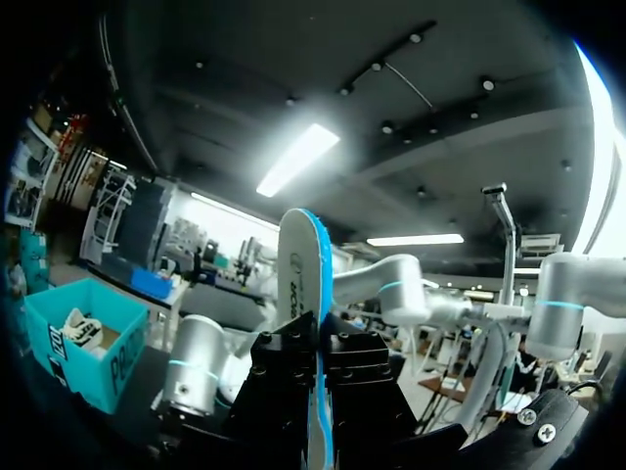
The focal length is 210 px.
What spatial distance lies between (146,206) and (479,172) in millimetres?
3702

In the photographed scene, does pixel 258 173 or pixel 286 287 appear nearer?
pixel 286 287

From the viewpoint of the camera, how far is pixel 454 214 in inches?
121.63

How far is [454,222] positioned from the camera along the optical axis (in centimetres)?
329.9

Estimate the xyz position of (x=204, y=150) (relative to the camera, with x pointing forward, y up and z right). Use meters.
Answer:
(3.073, 1.634, -2.057)

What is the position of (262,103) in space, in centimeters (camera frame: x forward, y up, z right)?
(198.9, 162.3, -66.3)

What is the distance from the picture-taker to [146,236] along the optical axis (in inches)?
50.07

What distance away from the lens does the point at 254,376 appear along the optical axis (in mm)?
65

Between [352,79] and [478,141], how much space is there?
4.447 ft

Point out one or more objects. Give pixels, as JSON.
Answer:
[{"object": "insole", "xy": [297, 258]}]

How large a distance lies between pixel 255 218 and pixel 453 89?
484.3 cm

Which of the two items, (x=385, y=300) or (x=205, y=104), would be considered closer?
(x=385, y=300)

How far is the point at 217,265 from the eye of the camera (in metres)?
4.206

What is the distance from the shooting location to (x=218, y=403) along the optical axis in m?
0.318

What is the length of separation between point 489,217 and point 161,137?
6.271 m

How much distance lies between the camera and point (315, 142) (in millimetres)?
1834

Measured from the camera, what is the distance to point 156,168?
12.284 ft

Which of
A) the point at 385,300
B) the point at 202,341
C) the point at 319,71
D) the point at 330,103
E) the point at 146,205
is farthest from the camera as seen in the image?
the point at 330,103
